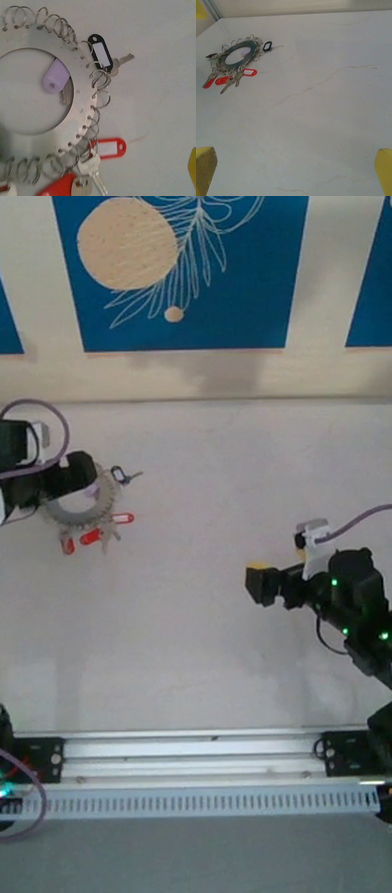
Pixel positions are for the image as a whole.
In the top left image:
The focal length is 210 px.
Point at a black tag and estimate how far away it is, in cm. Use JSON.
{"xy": [100, 52], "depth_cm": 24.8}
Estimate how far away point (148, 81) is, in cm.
27.1
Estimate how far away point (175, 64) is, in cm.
29.7
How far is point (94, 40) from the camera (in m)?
0.25
